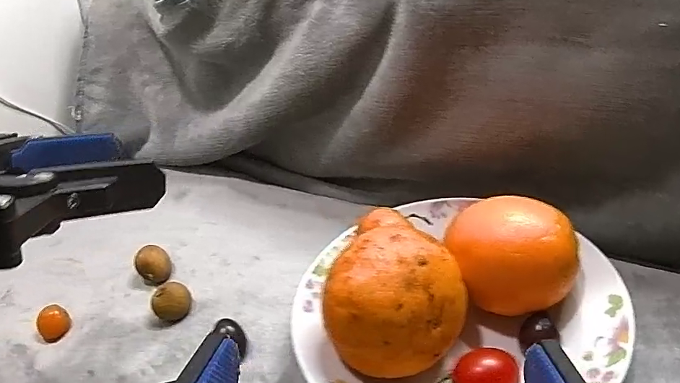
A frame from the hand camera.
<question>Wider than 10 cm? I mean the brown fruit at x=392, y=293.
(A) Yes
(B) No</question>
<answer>(B) No</answer>
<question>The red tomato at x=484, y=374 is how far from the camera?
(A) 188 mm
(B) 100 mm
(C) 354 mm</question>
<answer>(A) 188 mm</answer>
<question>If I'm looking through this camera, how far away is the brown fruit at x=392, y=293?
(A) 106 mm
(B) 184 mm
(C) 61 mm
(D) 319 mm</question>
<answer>(B) 184 mm</answer>
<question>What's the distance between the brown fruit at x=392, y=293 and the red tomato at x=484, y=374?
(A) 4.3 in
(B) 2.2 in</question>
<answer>(B) 2.2 in</answer>
